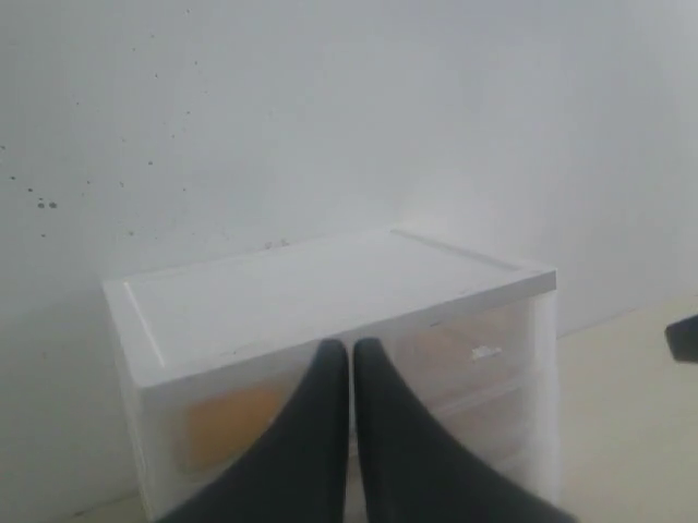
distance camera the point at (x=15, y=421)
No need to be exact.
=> 50 cm
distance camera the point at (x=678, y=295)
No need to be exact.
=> 98 cm
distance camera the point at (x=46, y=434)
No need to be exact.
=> 52 cm
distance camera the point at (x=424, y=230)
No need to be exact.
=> 67 cm
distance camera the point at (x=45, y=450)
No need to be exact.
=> 52 cm
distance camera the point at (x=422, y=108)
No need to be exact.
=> 65 cm
